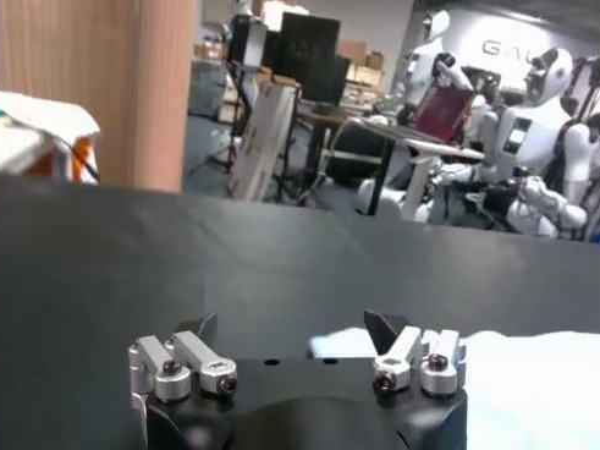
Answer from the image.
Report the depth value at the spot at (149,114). approx. 160 cm
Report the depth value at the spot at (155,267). approx. 37 cm
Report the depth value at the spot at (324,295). approx. 39 cm
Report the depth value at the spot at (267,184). approx. 261 cm
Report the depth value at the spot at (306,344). approx. 32 cm
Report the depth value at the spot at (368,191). approx. 325 cm
